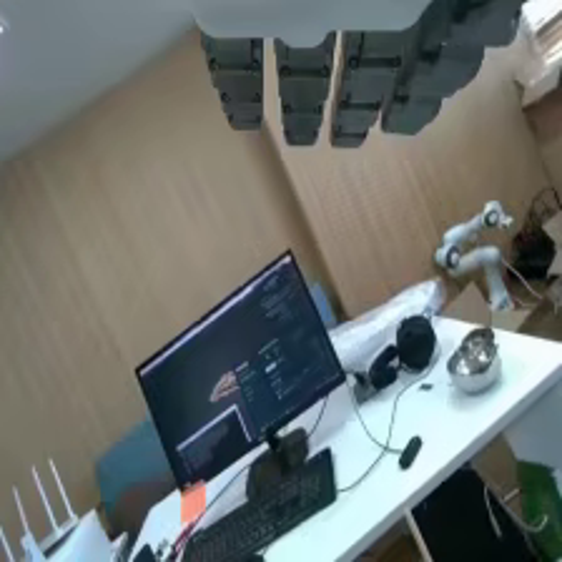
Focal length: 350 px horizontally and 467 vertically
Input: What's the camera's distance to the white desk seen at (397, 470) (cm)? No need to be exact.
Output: roughly 70 cm
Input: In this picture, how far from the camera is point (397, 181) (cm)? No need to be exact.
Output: roughly 257 cm
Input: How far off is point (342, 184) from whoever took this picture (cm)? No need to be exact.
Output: roughly 252 cm
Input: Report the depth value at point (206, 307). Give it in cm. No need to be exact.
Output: roughly 265 cm
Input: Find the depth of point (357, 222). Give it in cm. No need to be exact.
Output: roughly 253 cm
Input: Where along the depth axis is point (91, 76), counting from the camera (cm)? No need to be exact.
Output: roughly 234 cm
